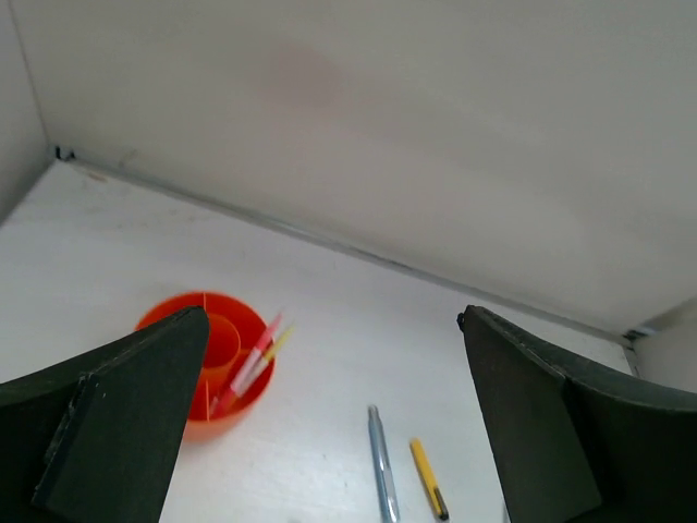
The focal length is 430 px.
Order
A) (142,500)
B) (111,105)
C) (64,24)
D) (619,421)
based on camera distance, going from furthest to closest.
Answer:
(111,105), (64,24), (142,500), (619,421)

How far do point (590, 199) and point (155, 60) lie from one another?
641 mm

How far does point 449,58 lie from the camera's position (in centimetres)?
49.7

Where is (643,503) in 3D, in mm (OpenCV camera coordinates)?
(44, 36, 63)

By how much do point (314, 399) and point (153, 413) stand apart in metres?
0.47

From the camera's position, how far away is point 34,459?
69mm

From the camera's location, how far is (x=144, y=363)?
0.343ft

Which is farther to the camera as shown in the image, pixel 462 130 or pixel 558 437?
pixel 462 130

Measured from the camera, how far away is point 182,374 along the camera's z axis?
12.7cm

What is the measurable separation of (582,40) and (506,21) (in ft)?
0.29

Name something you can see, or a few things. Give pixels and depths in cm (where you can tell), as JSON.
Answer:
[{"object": "cup", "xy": [207, 365]}, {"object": "yellow pen", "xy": [261, 361], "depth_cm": 46.1}]

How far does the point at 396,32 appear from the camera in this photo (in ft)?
1.58

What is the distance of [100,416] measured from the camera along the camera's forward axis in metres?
0.09

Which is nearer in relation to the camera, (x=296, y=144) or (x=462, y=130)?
(x=462, y=130)

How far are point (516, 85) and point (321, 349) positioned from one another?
16.79 inches

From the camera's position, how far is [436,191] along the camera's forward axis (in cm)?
65.6

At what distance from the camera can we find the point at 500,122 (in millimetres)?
557

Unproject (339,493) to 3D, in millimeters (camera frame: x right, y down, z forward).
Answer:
(-15, 268, 503)
